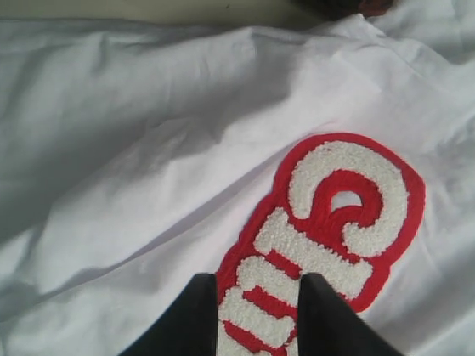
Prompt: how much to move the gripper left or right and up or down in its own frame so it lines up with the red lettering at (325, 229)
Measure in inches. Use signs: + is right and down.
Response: [+1.7, +1.6]

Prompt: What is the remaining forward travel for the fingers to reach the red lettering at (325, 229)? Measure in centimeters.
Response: 12.6

